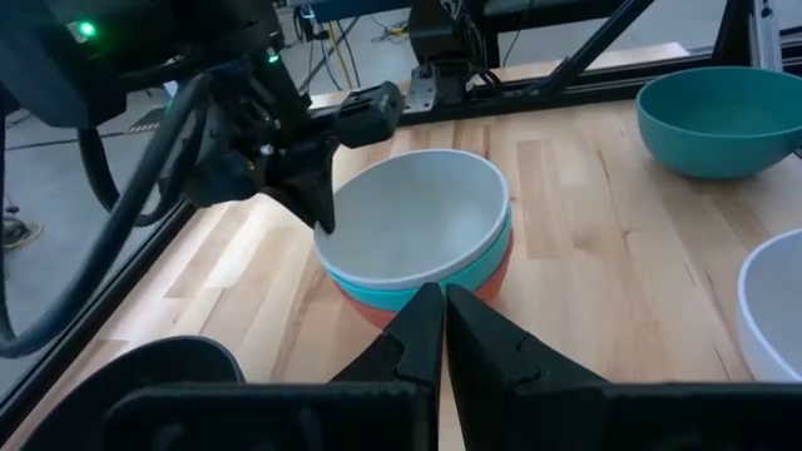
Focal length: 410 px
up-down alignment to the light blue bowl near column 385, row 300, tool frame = down 7.8 cm
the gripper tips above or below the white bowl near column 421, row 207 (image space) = below
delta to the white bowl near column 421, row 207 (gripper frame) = right 0.4 cm / down 5.1 cm / forward 25.4 cm
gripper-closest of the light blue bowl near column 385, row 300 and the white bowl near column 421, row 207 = the light blue bowl
